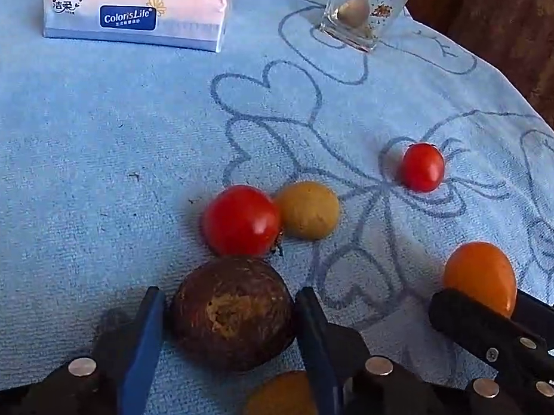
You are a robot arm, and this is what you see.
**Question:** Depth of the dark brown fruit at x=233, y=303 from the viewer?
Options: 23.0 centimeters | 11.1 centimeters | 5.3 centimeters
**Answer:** 11.1 centimeters

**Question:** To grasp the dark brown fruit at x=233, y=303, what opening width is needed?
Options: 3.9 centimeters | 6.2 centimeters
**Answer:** 3.9 centimeters

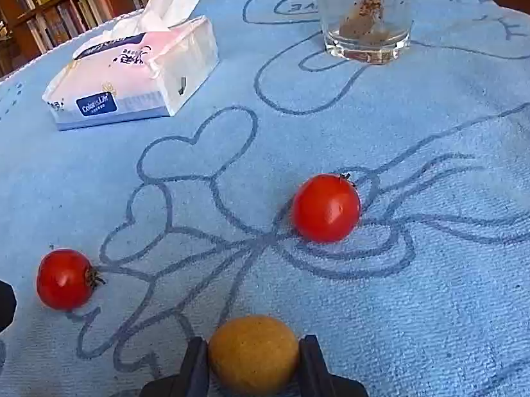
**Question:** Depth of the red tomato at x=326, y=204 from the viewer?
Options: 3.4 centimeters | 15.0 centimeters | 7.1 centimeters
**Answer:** 15.0 centimeters

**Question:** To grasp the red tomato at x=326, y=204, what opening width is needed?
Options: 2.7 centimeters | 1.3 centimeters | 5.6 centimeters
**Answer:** 2.7 centimeters

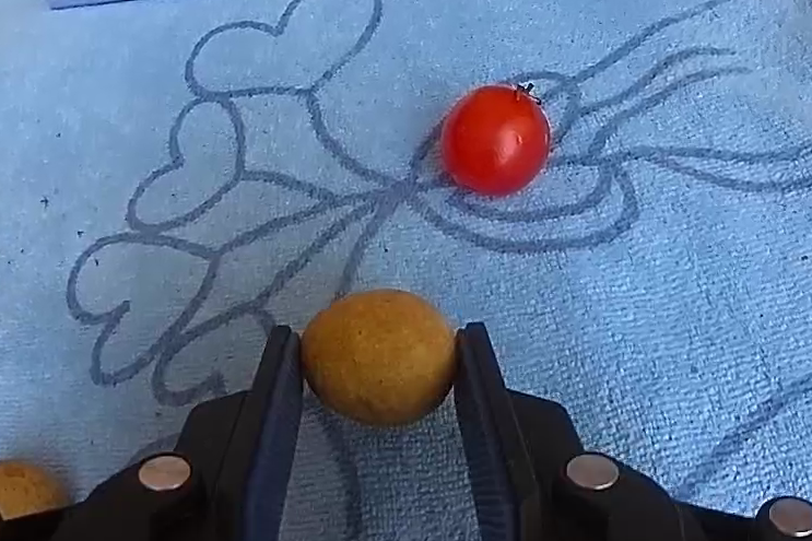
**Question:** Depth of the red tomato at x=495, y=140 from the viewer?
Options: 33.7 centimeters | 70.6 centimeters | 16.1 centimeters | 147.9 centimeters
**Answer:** 16.1 centimeters

